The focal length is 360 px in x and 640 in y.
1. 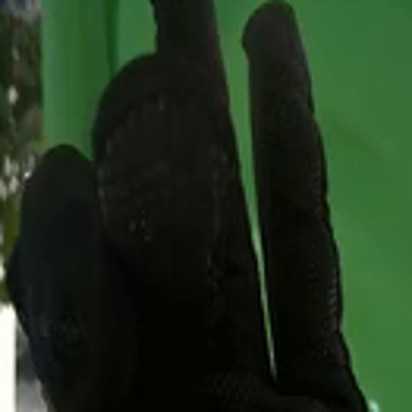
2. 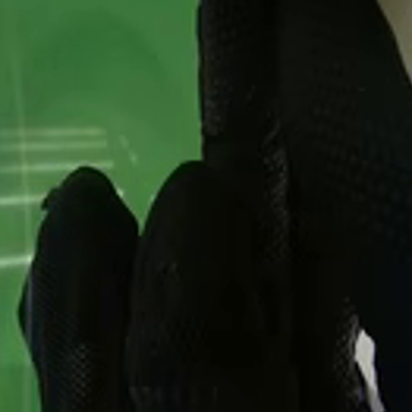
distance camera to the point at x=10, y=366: 1080 mm
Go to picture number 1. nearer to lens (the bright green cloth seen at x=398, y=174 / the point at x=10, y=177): the bright green cloth seen at x=398, y=174
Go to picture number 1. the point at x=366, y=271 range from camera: 1093 mm
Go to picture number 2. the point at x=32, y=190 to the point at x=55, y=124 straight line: 126 mm
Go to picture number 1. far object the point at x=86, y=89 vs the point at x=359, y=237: the point at x=86, y=89
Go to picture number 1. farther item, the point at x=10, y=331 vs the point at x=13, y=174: the point at x=10, y=331
